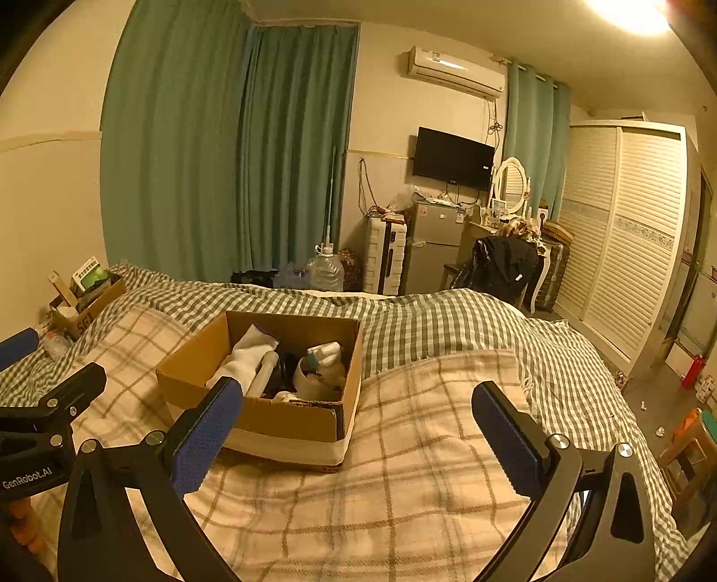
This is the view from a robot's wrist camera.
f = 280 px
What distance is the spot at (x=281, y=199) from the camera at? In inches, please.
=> Somewhere near 86.4 inches.
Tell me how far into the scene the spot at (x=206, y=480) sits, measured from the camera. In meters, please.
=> About 0.217 meters.
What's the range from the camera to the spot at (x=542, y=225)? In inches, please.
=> It's 88.8 inches away.
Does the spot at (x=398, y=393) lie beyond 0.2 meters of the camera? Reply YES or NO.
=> YES
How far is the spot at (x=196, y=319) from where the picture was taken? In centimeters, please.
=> Close to 44.7 centimeters.
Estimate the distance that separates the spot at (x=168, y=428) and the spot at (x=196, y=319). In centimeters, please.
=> Somewhere around 23.5 centimeters.
